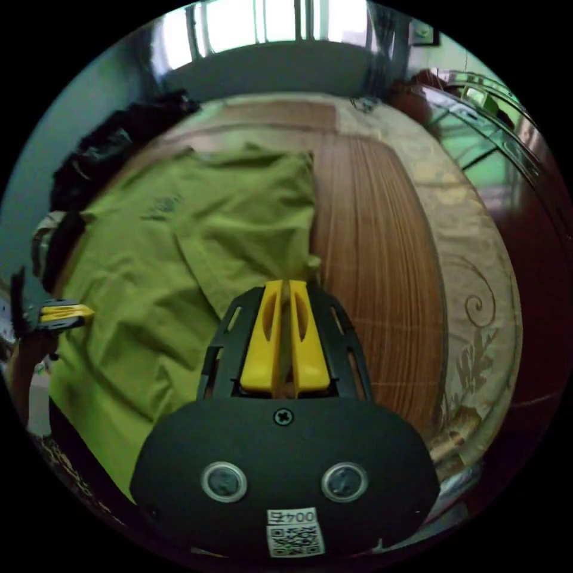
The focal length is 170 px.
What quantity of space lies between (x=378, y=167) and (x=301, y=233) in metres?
0.31

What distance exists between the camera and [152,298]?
17.7cm

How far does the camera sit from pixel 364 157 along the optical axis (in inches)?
11.99

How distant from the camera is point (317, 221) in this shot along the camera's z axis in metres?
0.23

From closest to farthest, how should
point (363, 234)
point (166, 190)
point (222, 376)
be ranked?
1. point (222, 376)
2. point (363, 234)
3. point (166, 190)

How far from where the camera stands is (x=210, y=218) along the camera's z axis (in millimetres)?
228

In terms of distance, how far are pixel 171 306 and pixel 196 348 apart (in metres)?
0.06

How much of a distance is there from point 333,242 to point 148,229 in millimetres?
322

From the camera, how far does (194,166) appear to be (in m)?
0.29

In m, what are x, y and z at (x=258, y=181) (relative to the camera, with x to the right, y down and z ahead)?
(-0.053, -0.196, 0.256)

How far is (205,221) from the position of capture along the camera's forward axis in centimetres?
22.7

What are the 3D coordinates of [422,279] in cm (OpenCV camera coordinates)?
(19.1, -1.9, 19.1)

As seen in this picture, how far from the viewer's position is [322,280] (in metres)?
0.20

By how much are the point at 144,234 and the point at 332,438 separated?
36.8 centimetres

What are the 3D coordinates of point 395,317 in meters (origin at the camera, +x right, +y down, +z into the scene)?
(0.129, 0.031, 0.175)

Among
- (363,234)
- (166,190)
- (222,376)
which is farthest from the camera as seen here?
(166,190)

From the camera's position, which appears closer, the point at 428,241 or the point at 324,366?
the point at 324,366

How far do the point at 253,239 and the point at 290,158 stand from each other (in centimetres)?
18.0

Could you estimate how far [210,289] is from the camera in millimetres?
182

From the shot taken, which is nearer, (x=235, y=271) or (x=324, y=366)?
(x=324, y=366)

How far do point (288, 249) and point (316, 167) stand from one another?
235 millimetres

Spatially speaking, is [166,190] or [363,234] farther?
[166,190]

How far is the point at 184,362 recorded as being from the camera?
6.20 inches
